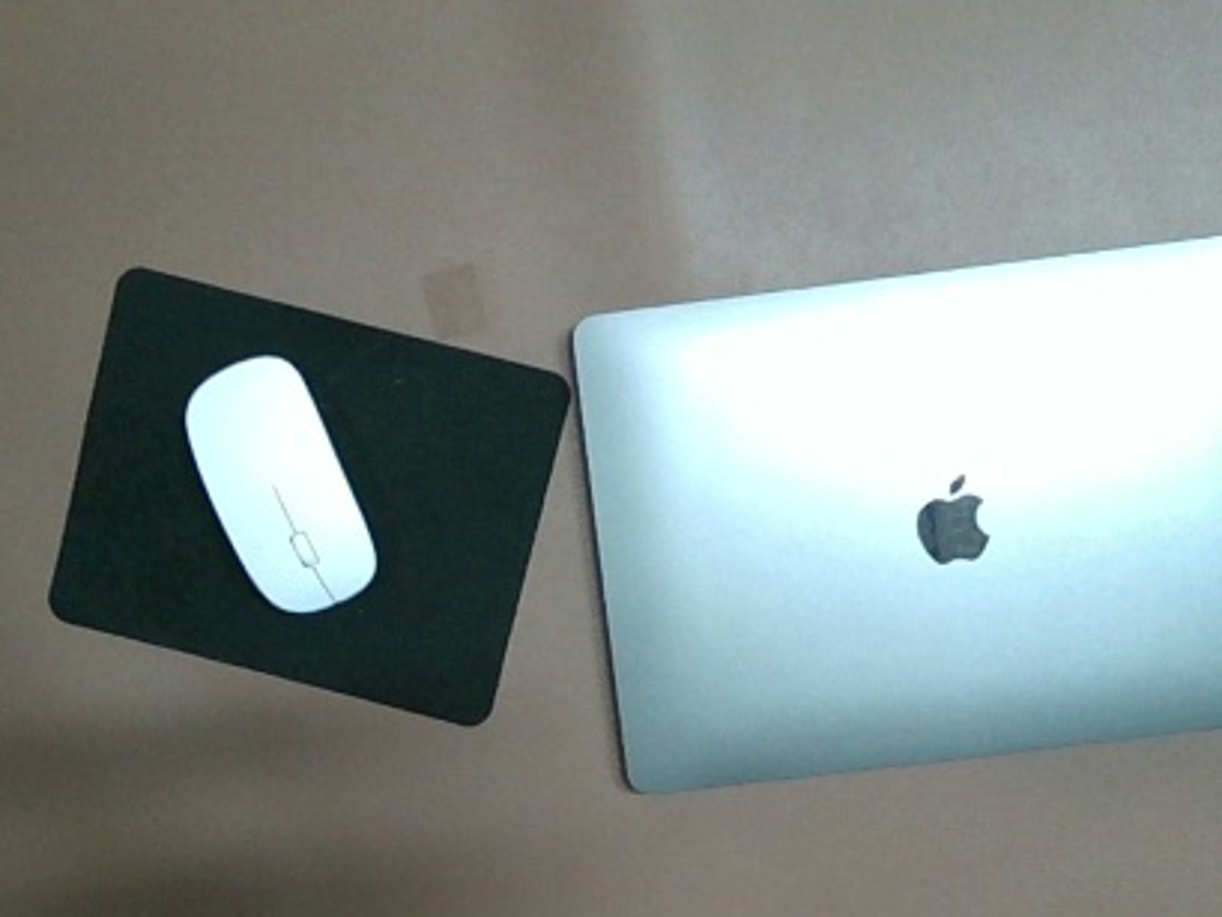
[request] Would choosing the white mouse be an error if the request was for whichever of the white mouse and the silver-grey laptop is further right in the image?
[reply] yes
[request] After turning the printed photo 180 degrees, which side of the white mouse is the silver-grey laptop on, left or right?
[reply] left
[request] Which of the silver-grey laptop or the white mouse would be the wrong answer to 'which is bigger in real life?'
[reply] the white mouse
